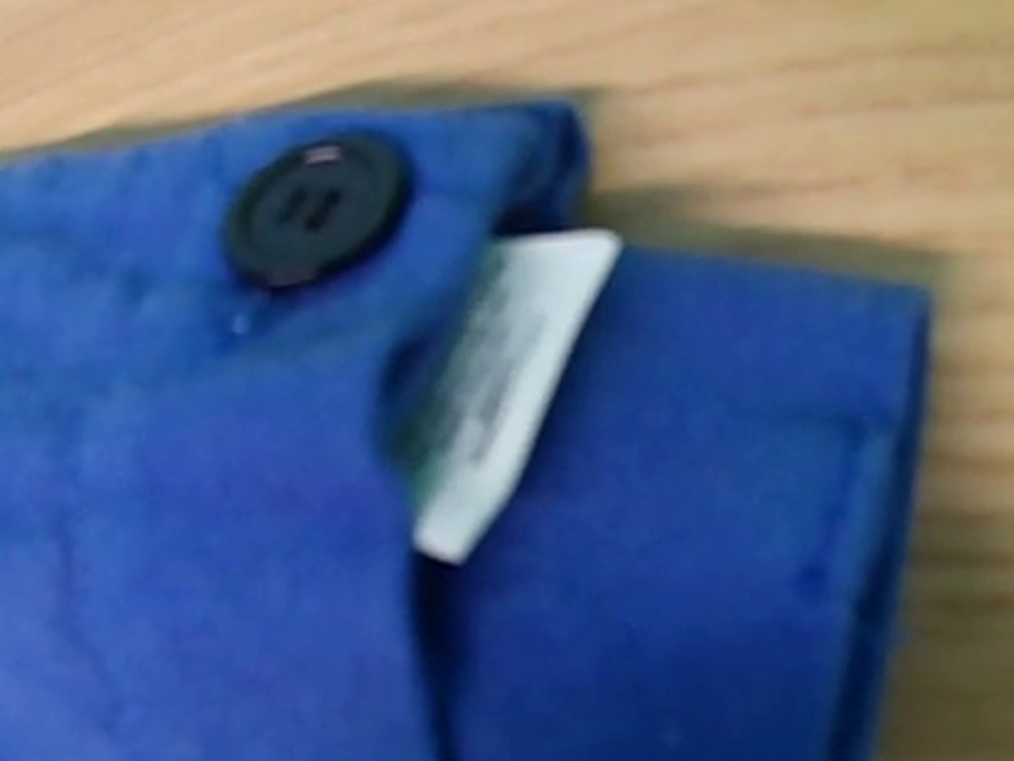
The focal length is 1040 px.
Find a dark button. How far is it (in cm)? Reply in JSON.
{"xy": [313, 210], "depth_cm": 10.2}
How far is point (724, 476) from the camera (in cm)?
9.1
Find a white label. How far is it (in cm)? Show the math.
Position in the image: (508, 385)
Edge pixels: (419, 553), (563, 231)
Apparent span = √((563 - 419)² + (553 - 231)²) = 353 px
Physical span ≈ 3.4 cm
Depth = focal length × physical span / apparent span = 1040 × 3.4 / 353 = 10.0 cm
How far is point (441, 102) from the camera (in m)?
0.120
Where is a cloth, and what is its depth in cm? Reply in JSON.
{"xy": [25, 597], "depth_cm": 11.4}
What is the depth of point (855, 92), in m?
0.099
